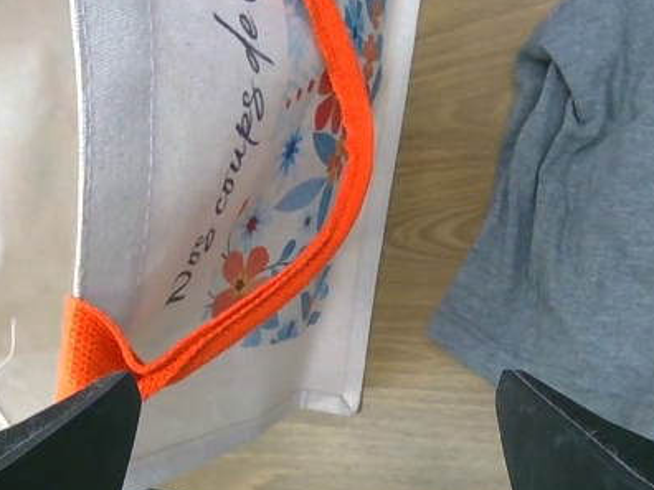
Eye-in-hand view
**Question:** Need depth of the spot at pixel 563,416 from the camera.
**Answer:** about 10.8 centimeters

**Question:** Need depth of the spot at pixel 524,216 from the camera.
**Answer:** about 33.8 centimeters

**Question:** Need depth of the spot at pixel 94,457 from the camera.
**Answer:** about 12.3 centimeters

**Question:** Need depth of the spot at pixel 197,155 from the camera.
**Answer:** about 21.1 centimeters

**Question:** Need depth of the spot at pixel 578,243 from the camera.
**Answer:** about 31.3 centimeters

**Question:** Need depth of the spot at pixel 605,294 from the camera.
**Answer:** about 30.3 centimeters

